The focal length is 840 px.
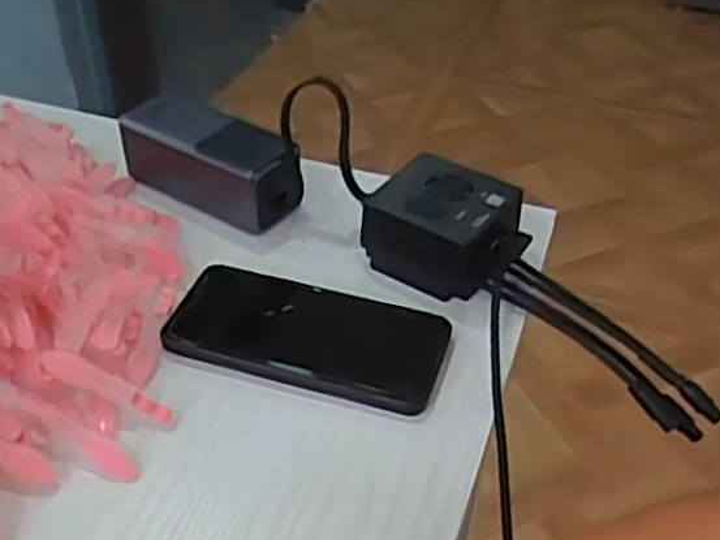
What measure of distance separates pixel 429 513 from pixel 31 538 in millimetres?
189

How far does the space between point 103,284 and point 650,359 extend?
329mm

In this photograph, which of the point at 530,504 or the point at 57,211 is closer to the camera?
the point at 57,211

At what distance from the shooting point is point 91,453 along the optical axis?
418mm

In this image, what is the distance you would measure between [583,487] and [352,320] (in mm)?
1027

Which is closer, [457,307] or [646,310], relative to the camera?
[457,307]

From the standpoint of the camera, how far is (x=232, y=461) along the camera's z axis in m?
0.423

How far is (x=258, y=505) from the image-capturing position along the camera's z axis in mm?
402

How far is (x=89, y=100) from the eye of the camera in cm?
175.2

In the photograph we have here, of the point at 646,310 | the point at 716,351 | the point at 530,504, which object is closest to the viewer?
the point at 530,504

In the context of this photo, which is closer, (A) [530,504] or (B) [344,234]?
(B) [344,234]

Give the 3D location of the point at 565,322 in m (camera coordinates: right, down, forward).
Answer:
(0.126, 0.032, 0.521)

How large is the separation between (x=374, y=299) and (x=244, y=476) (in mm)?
148

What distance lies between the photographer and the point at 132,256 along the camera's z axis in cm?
53.2

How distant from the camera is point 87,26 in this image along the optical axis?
5.213 ft

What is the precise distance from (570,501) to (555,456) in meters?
0.090

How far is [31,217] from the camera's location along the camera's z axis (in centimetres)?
52.3

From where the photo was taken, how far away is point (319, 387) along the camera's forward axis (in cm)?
46.1

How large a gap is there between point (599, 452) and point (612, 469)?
35mm

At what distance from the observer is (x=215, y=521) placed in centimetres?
39.4

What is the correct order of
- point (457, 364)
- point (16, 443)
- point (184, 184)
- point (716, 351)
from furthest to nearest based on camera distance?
point (716, 351) > point (184, 184) > point (457, 364) > point (16, 443)

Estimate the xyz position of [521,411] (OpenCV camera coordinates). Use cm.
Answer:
(28.4, 25.0, 148.3)

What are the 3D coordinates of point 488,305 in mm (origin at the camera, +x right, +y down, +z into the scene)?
(79, 22, 522)
